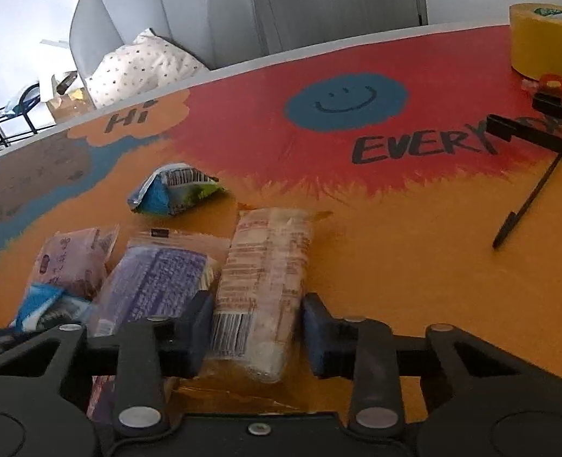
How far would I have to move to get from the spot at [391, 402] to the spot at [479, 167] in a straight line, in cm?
about 18.5 cm
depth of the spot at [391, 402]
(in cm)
about 6.4 cm
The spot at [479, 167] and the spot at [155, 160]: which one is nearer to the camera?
the spot at [479, 167]
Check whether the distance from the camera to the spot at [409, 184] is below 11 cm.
nope
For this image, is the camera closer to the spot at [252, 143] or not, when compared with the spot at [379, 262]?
nope
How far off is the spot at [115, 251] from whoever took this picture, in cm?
about 23.0 cm
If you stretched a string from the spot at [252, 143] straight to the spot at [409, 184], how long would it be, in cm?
about 11.9 cm
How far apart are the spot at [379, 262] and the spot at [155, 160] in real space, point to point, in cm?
about 19.7 cm
